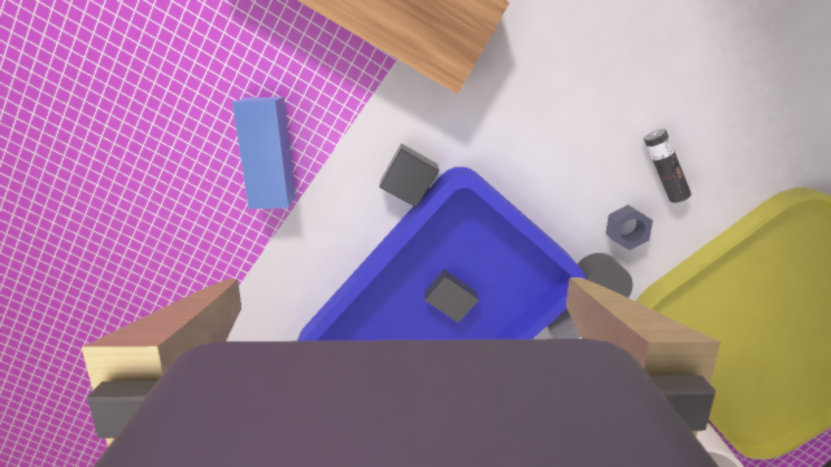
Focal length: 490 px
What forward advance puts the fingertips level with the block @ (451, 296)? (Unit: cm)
About 18 cm, forward only.
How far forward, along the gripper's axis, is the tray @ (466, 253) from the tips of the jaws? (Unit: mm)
Estimated 189 mm.
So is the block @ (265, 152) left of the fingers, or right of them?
The block @ (265, 152)? left.
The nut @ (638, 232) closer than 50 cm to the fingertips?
yes
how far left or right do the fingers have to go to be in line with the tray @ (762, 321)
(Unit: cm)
Close to 28 cm to the right.
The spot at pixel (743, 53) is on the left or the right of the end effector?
Right, I think.
